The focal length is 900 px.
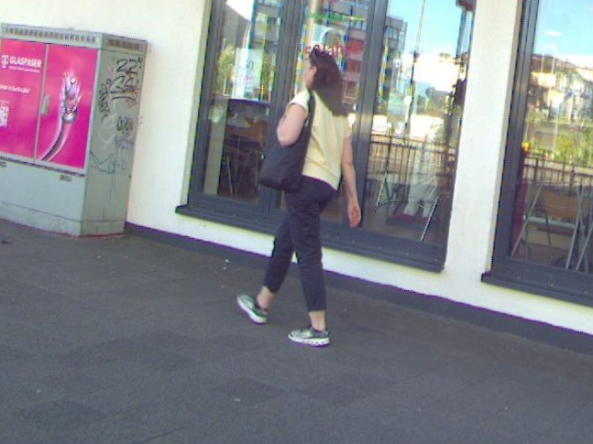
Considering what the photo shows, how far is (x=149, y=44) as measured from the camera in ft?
27.6

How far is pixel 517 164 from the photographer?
20.5 ft

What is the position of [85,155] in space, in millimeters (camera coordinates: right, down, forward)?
(-1780, -572, 8164)

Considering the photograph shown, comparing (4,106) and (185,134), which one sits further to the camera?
(4,106)

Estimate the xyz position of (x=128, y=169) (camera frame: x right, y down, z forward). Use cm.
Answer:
(-147, -46, 847)

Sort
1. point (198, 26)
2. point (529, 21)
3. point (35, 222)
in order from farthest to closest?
1. point (35, 222)
2. point (198, 26)
3. point (529, 21)

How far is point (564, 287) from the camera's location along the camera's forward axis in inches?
238

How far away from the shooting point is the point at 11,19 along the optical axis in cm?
964

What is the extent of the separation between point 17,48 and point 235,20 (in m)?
2.03

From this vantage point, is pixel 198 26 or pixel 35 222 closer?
pixel 198 26

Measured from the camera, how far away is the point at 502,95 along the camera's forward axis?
20.5ft

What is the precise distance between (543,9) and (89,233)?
4353mm

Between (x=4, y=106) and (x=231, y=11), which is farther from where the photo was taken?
(x=4, y=106)

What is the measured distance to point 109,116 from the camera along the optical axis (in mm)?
8218

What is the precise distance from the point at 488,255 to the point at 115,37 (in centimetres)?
426

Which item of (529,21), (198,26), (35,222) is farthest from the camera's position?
(35,222)

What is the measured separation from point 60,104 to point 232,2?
5.70 ft

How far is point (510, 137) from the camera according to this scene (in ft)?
20.7

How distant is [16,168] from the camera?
873 cm

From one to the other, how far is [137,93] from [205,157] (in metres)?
0.91

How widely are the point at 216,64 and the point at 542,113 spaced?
9.82 feet

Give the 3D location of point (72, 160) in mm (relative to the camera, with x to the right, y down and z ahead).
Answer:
(-1900, -530, 8257)

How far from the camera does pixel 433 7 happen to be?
16.1 meters
